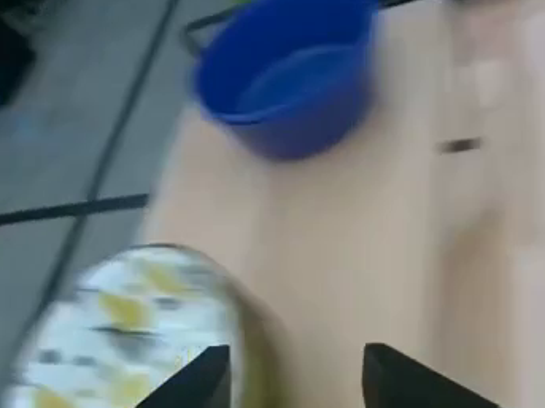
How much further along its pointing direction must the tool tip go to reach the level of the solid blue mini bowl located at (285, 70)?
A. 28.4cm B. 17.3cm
A. 28.4cm

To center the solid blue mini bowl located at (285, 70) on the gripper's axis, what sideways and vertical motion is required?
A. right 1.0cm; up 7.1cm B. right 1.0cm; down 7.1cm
A. right 1.0cm; up 7.1cm

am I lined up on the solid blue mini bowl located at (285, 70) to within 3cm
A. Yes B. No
B. No

